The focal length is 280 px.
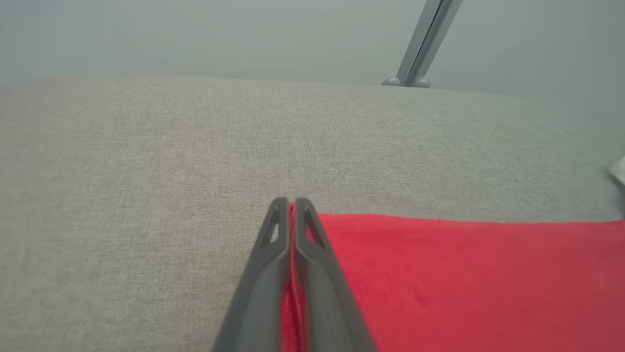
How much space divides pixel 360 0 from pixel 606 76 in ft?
2.122

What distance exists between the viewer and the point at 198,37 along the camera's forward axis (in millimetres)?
468

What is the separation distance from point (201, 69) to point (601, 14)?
2.598ft

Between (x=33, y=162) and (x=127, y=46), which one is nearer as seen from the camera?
(x=33, y=162)

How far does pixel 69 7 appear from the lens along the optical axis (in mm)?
400

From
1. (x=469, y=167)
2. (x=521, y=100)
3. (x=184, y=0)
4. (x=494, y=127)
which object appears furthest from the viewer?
(x=184, y=0)

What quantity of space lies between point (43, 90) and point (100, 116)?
7.5cm

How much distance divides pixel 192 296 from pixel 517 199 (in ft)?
0.688

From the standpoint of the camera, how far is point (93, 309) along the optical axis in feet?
0.358

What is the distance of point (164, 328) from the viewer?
10.9 centimetres

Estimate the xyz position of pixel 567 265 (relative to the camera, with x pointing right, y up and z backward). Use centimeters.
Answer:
(13.7, -4.8, -15.0)

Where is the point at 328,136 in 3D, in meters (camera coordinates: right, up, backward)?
(0.012, 0.030, -0.217)

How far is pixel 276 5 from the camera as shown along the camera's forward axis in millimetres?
457

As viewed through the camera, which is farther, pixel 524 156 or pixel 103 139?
pixel 524 156

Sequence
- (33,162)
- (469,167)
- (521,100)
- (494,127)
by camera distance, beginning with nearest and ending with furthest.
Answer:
(33,162) < (469,167) < (494,127) < (521,100)

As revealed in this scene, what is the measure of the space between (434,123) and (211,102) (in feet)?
0.637

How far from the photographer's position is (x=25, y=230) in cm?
12.9

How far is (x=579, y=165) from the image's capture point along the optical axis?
0.771ft

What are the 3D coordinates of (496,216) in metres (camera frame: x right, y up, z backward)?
(0.115, -0.026, -0.178)

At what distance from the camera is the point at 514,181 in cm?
20.6

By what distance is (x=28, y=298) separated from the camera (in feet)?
0.355

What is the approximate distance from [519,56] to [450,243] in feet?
2.115

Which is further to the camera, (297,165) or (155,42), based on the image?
(155,42)
